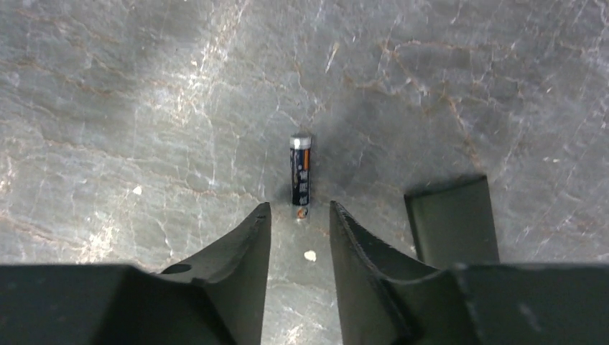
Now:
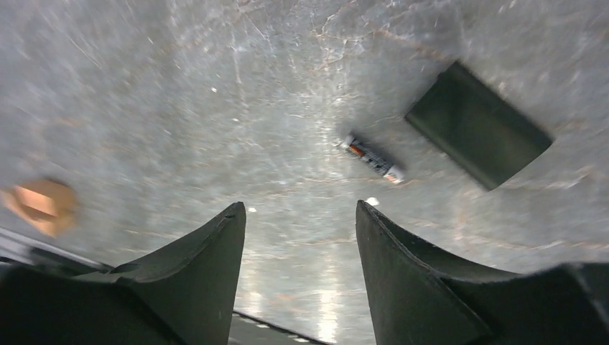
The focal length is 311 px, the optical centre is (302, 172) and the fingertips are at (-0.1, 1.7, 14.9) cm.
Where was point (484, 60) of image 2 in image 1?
[504, 189]
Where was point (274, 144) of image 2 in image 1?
[234, 133]
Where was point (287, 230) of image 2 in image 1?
[177, 237]
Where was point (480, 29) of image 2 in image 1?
[520, 163]
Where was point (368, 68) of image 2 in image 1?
[409, 128]
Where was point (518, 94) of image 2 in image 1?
[502, 231]
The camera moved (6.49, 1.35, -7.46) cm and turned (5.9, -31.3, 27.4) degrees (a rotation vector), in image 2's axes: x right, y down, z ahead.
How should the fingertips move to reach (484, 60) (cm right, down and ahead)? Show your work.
In image 1: (504, 189)
Lens distortion: small
With the camera's turn undone = (504, 189) rotated by (-5.9, 31.3, -27.4) degrees = (905, 6)
Parallax in x = 905 − 484 = 421 px
Pixels from centre = 905 − 302 = 603 px
Depth = (focal length × move right − pixels from centre × move ahead) / parallax = (311 × 6.49 − 603 × (-7.46)) / 421 = (2018.39 − (-4498.38)) / 421 = 6516.77 / 421 = 15.5 cm
Right of the camera = (x − centre x) × depth / focal length = (484 − 302) × 15.5 / 311 = 9.1 cm
Down from the camera = (y − centre y) × depth / focal length = (60 − 172) × 15.5 / 311 = -5.6 cm
From the fingertips = (right, down, depth) − fingertips = (9.1, -5.6, 15.5) − (-0.1, 1.7, 14.9) = (9.2, -7.3, 0.6) cm
Is that point where the fingertips would close? no
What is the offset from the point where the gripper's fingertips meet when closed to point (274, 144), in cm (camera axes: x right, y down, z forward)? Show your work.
In image 1: (234, 133)
Lens distortion: small
With the camera's turn undone = (234, 133) rotated by (-5.9, 31.3, -27.4) degrees = (399, 159)
Parallax in x = 399 − 274 = 125 px
Pixels from centre = 399 − 302 = 97 px
Depth = (focal length × move right − pixels from centre × move ahead) / parallax = (311 × 6.49 − 97 × (-7.46)) / 125 = (2018.39 − (-723.62)) / 125 = 2742.01 / 125 = 21.9 cm
Right of the camera = (x − centre x) × depth / focal length = (274 − 302) × 21.9 / 311 = -2.0 cm
Down from the camera = (y − centre y) × depth / focal length = (144 − 172) × 21.9 / 311 = -2.0 cm
From the fingertips = (right, down, depth) − fingertips = (-2.0, -2.0, 21.9) − (-0.1, 1.7, 14.9) = (-1.9, -3.7, 7.0) cm
Is that point where the fingertips would close? no
